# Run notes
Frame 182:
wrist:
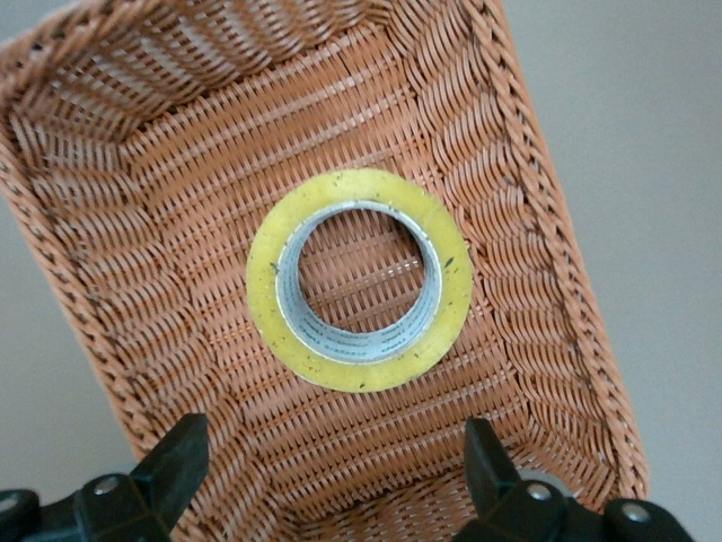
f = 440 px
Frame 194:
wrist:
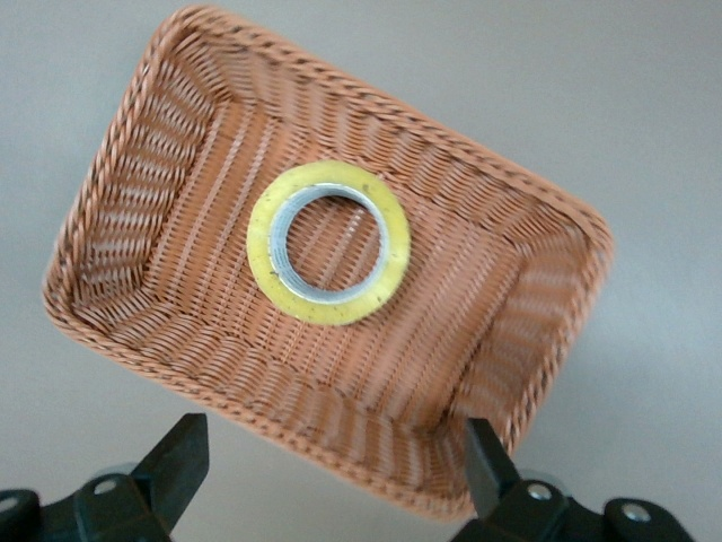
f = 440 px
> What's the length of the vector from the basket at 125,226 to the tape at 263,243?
11.2 centimetres.
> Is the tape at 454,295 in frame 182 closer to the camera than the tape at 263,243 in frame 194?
Yes.
